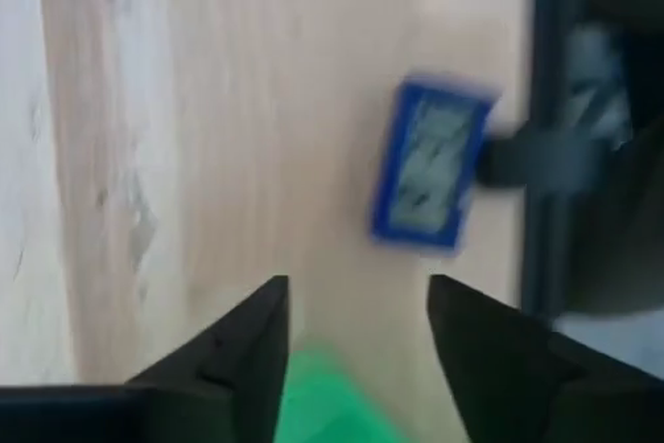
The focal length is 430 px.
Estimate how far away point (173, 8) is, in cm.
16.1
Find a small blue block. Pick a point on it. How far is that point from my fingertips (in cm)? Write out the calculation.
Where the fingertips would meet: pixel (357, 289), depth ≈ 11.0 cm
Small blue block: pixel (441, 113), depth ≈ 16.7 cm
Forward = object depth - fingertip depth = 16.7 - 11.0 = 5.7 cm
Right of the fingertips ≈ 3.8 cm
Down from the fingertips ≈ -5.9 cm
Distance = √(forward² + right² + down²) = √(5.7² + 3.8² + (-5.9)²) = 9.0 cm
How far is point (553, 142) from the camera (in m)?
0.170
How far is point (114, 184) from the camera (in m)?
0.169
